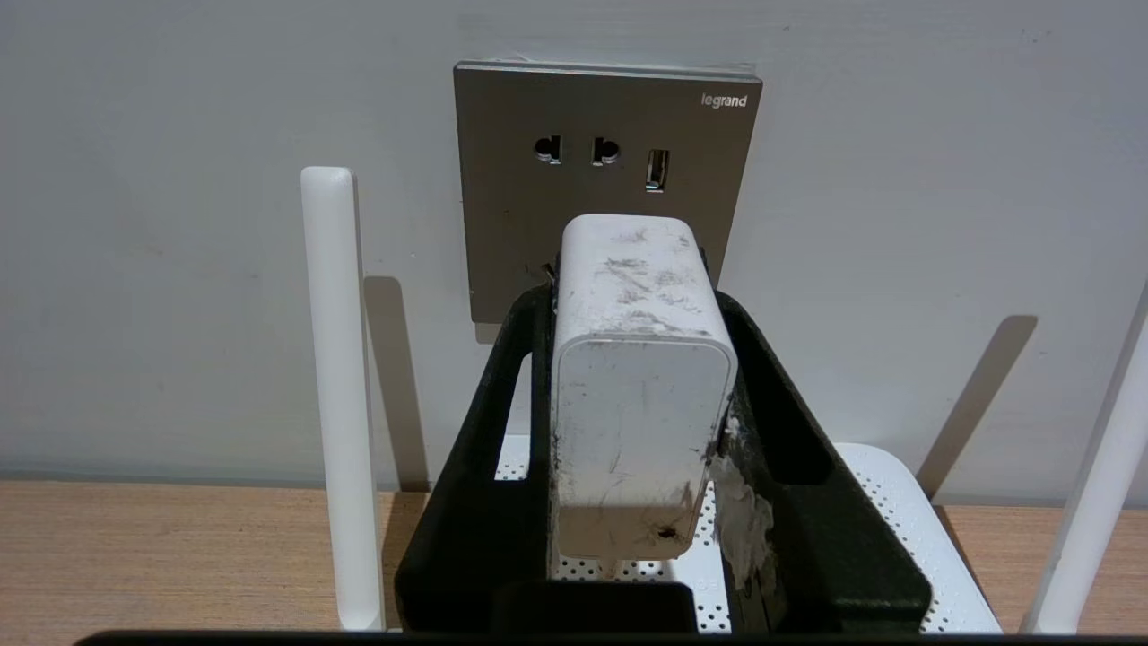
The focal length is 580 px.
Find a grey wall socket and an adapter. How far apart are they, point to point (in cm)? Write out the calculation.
Grey wall socket: pixel (574, 117), depth ≈ 16.4 cm
Adapter: pixel (641, 394), depth ≈ 9.9 cm
Difference across the image ≈ 7.2 cm
Depth difference = 16.4 − 9.9 = 6.5 cm
Distance = √(difference across the image² + depth difference²) = √(7.2² + 6.5²) = 9.7 cm
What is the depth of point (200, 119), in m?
0.173
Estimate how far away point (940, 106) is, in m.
0.172
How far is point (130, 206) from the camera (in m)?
0.189
